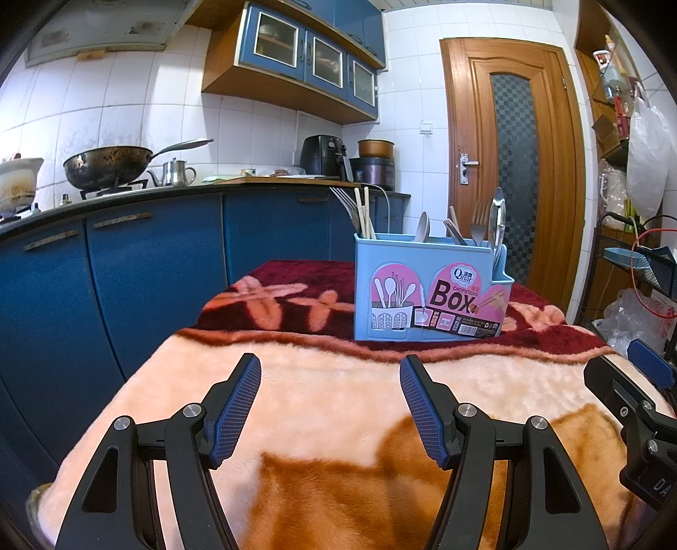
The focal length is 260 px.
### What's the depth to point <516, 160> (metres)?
1.046 metres from the camera.

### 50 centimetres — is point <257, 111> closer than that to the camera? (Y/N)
N

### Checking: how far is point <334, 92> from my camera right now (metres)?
1.106 metres.

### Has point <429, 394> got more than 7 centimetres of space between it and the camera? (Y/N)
Y

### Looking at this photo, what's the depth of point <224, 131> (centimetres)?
Close to 102.8 centimetres.

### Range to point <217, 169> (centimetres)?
It's roughly 106.6 centimetres from the lens.

